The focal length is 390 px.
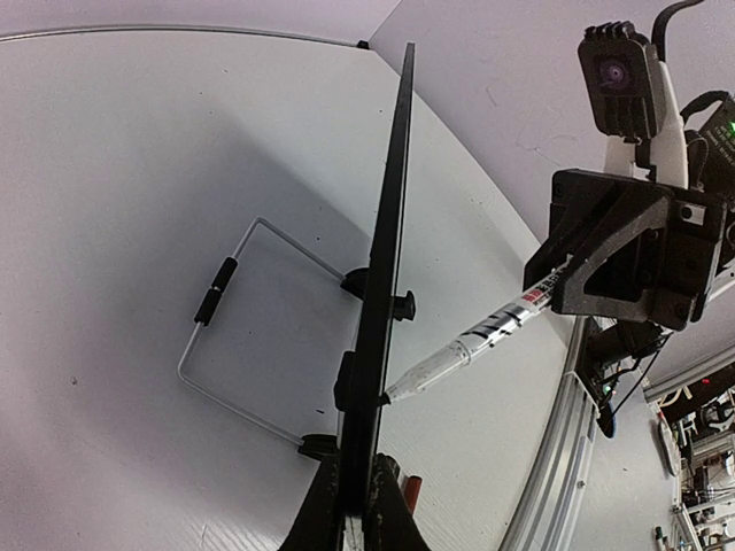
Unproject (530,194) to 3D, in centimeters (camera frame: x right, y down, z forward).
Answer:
(35.5, -15.2, 74.4)

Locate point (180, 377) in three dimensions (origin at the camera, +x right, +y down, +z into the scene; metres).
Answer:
(-0.114, 0.070, 0.229)

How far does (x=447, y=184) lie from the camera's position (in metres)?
0.609

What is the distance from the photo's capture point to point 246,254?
0.313m

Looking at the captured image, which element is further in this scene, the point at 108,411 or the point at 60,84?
the point at 60,84

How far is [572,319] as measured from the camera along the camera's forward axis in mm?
651

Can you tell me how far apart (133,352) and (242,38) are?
49.6 cm

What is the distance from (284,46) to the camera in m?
0.561

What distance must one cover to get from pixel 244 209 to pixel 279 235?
0.131 ft

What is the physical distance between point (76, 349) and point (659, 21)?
364mm

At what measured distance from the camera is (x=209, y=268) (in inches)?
11.23

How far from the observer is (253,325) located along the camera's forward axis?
28.3 centimetres

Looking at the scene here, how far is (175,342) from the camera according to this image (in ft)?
0.785

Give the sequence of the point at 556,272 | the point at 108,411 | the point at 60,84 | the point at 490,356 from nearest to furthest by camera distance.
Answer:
the point at 556,272, the point at 108,411, the point at 60,84, the point at 490,356

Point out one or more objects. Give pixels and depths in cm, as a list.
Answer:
- board (388,229): 9.7 cm

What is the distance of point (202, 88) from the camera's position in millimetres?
391

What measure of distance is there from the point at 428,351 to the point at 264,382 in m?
0.178

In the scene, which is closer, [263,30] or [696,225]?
[696,225]
